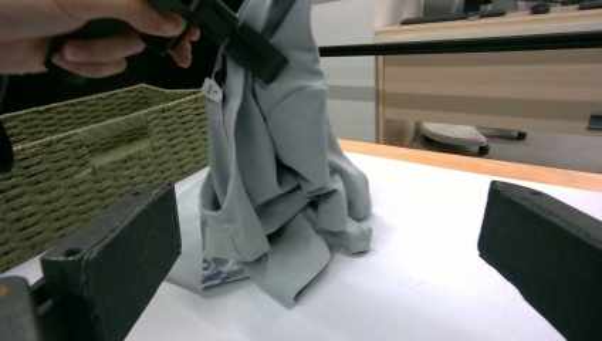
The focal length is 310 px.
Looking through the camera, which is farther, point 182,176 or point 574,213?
point 182,176

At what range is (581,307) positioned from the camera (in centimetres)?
6.3

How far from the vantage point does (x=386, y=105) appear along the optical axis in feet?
4.924

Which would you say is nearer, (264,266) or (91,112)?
(264,266)

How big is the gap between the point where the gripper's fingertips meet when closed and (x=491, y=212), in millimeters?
52

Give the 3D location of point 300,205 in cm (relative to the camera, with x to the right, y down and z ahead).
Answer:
(0.0, 3.3, 29.4)

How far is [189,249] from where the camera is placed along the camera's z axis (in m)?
0.324

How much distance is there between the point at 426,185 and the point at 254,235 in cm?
24.0

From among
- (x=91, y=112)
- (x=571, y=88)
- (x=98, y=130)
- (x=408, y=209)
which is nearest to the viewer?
(x=408, y=209)

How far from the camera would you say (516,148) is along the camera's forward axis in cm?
171.9

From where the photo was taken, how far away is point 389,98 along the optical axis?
1477 mm

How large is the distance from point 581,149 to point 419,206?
1856 mm

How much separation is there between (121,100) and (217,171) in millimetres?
506

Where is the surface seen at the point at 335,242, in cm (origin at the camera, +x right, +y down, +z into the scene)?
(3.5, 7.1, 30.3)

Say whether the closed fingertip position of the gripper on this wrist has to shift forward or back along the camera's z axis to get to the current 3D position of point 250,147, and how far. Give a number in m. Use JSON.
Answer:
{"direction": "forward", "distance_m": 0.137}

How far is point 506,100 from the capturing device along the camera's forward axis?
3.909 ft

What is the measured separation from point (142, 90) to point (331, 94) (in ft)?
3.626

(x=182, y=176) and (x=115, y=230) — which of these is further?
(x=182, y=176)

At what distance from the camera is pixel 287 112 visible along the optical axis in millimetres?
236

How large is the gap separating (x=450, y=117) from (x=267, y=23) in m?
1.318

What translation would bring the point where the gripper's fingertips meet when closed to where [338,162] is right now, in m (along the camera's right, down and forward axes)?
(0.029, -0.014, 0.194)

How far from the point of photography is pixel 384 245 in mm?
300

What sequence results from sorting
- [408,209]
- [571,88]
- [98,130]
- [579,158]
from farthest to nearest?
1. [579,158]
2. [571,88]
3. [98,130]
4. [408,209]

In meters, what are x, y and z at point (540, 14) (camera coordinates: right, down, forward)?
(0.859, -0.556, 1.099)

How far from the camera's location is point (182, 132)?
0.472m

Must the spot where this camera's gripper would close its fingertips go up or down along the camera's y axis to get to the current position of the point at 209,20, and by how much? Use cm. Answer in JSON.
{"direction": "up", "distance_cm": 10.3}

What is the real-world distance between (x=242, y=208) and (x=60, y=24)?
167 mm
